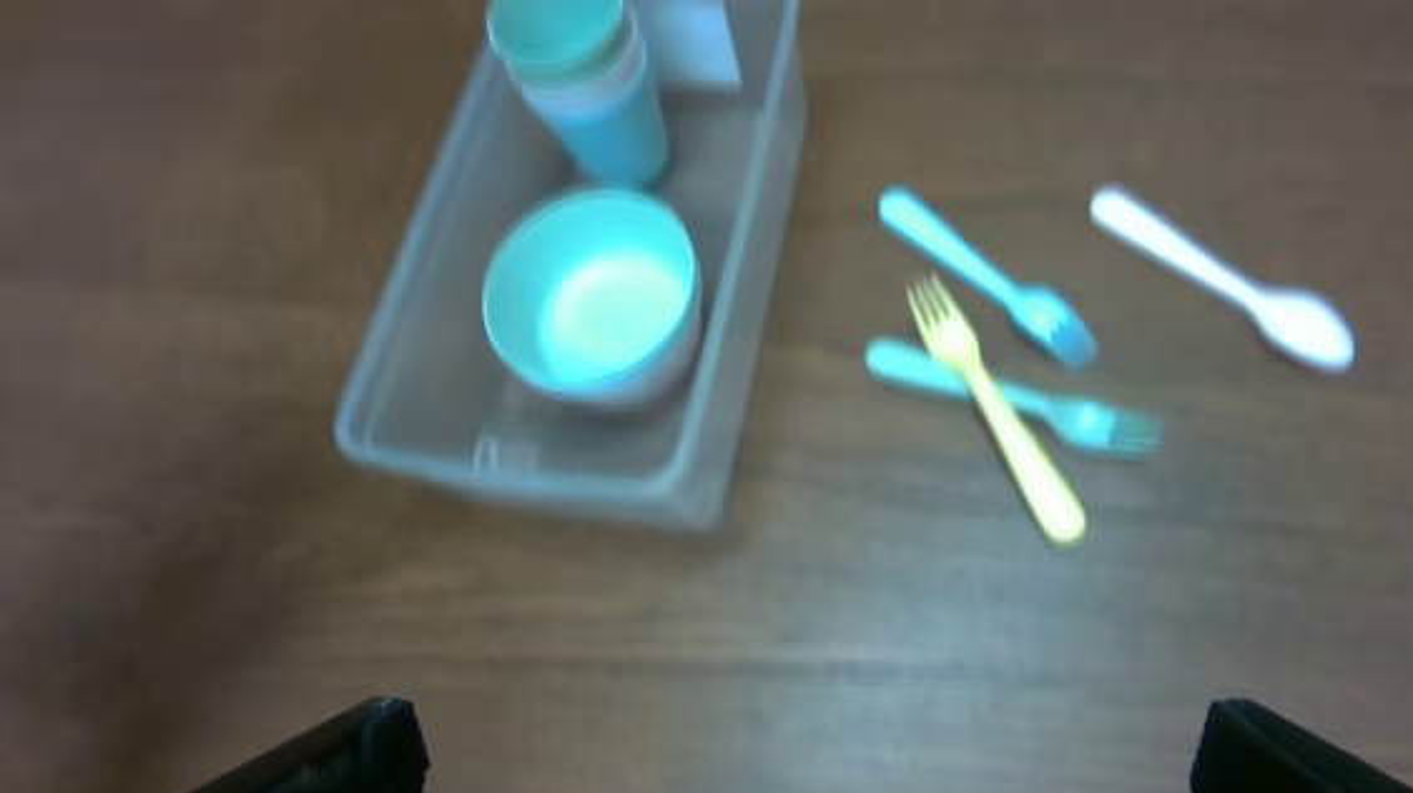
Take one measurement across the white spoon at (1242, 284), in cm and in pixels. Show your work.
Physical span ≈ 15.9 cm
Opposite edges: (1101, 190), (1351, 357)
Apparent span = √((1351 - 1101)² + (357 - 190)²) = 301 px
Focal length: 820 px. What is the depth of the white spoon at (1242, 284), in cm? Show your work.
Depth = focal length · physical span / apparent span = 820 · 15.9 / 301 = 43.3 cm
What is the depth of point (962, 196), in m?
0.495
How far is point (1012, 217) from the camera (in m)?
0.483
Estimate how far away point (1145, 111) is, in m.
0.492
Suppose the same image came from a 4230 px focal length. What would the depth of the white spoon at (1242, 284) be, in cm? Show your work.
Depth = focal length · physical span / apparent span = 4230 · 15.9 / 301 = 223.4 cm
